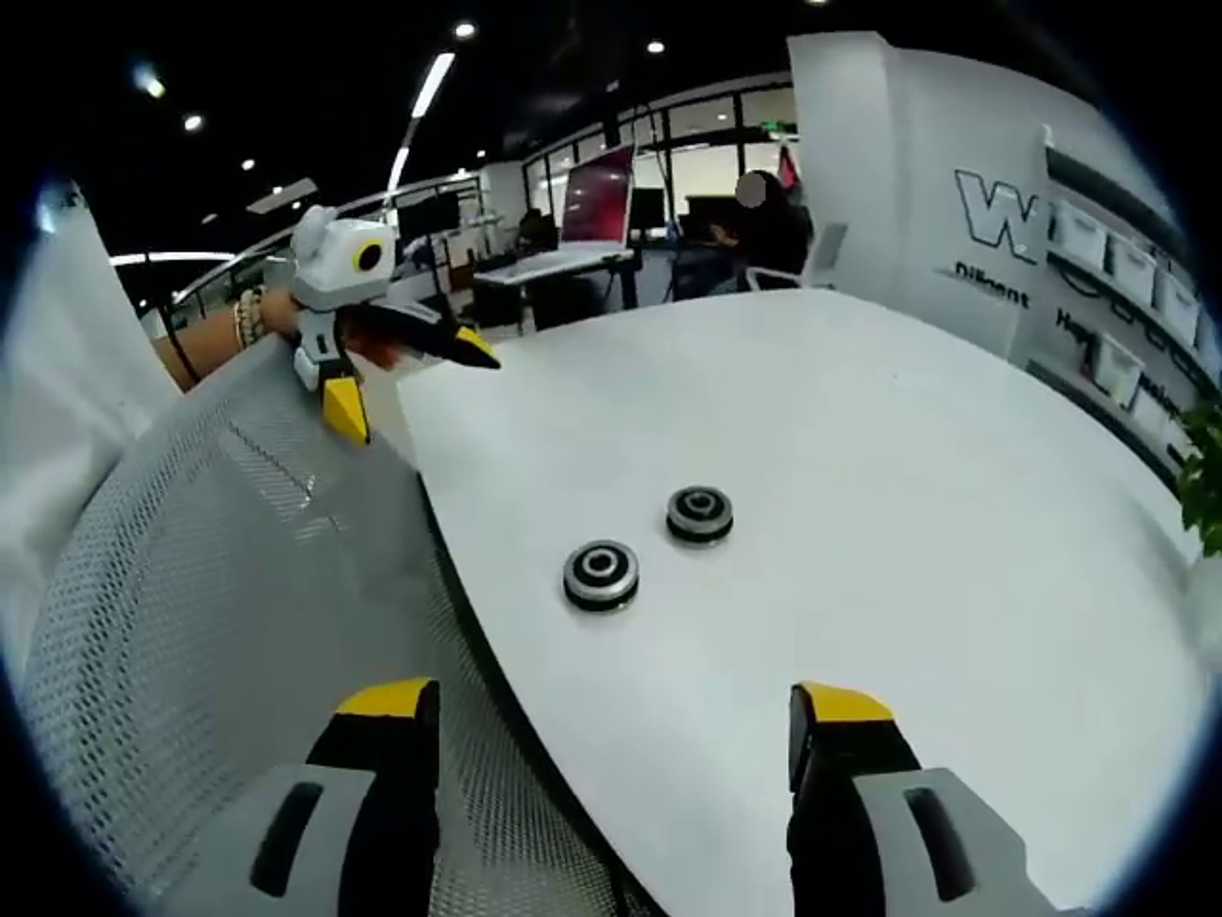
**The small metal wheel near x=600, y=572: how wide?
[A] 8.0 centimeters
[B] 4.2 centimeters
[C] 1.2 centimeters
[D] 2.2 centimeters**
B

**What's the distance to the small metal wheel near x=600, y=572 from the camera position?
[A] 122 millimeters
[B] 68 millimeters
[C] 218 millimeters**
C

